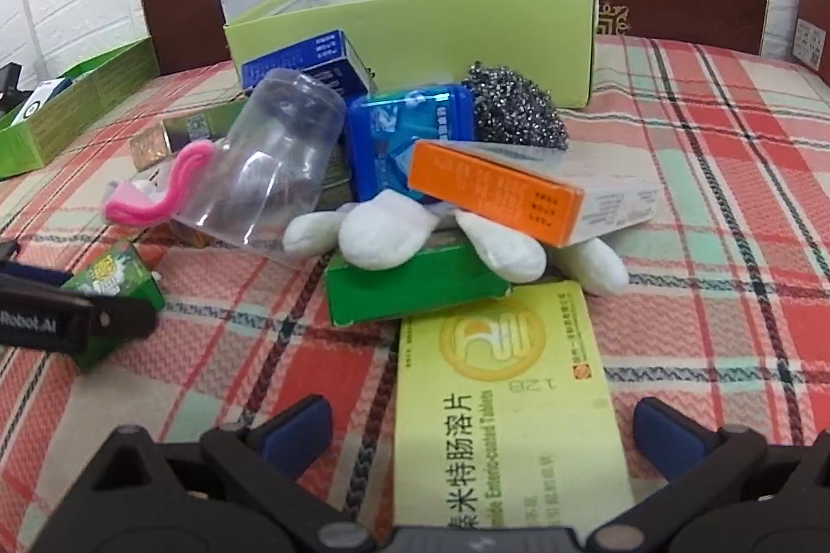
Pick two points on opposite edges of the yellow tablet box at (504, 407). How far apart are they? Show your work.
True size ~ 6.7 cm
Opposite edges: (393, 406), (614, 408)
Size in pixels = sqrt((614 - 393)**2 + (408 - 406)**2) = 221 px
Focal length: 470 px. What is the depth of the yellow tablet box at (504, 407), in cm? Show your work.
Depth = focal length * true size / size in pixels = 470 * 6.7 / 221 = 14.2 cm
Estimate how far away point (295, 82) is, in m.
0.172
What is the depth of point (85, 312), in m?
0.130
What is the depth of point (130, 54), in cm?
48.7
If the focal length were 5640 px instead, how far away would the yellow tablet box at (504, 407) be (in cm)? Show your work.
Depth = focal length * true size / size in pixels = 5640 * 6.7 / 221 = 171.0 cm
